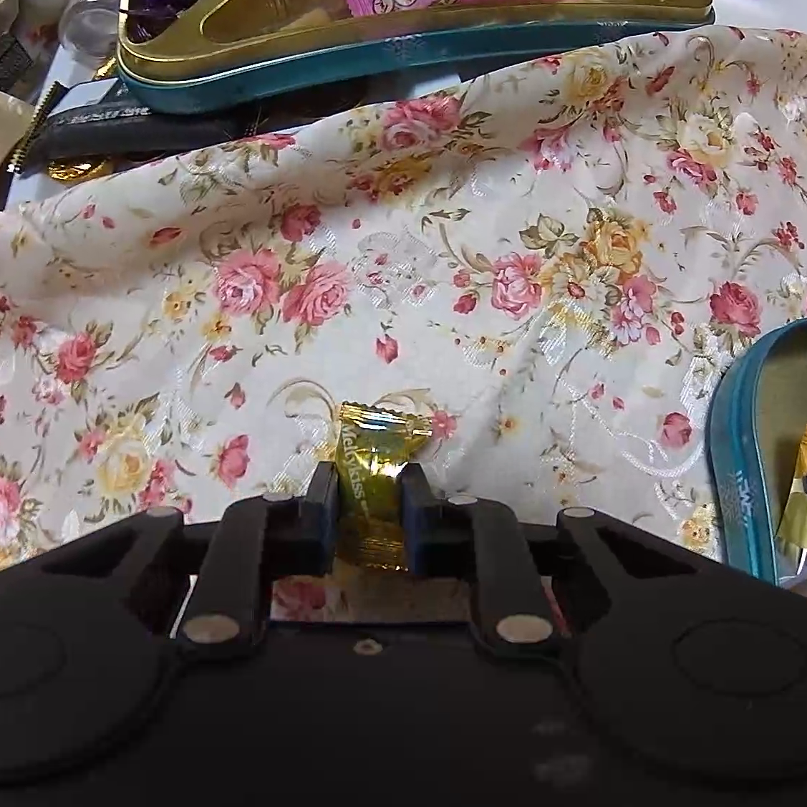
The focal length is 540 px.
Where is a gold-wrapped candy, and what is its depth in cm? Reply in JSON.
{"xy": [369, 485], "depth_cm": 13.3}
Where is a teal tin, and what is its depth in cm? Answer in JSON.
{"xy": [730, 449], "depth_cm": 14.4}
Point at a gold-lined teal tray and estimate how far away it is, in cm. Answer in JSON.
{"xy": [286, 84], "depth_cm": 19.0}
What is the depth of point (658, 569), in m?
0.07
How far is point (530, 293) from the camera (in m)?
0.19
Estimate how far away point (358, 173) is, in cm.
18.9
